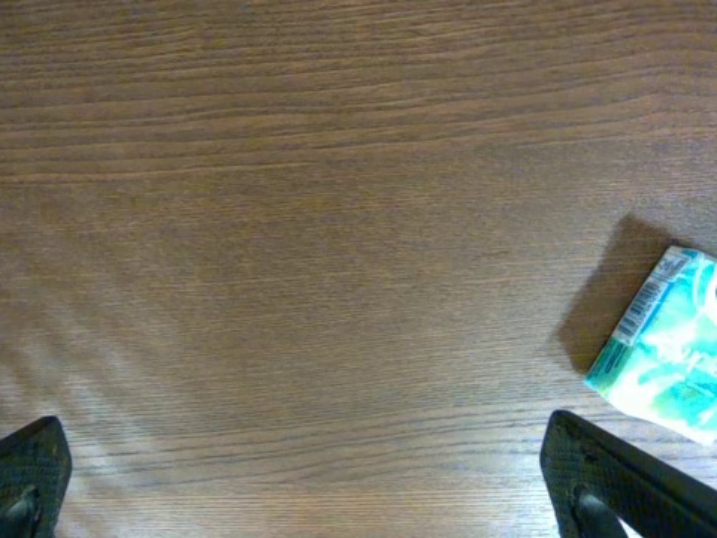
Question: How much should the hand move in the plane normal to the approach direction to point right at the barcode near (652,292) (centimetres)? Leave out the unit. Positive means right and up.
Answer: 15.4, -3.1

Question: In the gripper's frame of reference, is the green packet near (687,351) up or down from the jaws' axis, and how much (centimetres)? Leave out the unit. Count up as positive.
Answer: -5.0

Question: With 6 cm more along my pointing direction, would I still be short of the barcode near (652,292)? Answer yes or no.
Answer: yes

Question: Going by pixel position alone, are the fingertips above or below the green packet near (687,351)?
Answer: below

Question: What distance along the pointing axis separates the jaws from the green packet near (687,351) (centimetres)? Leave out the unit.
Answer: 9.9

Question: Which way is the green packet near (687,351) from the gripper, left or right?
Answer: right

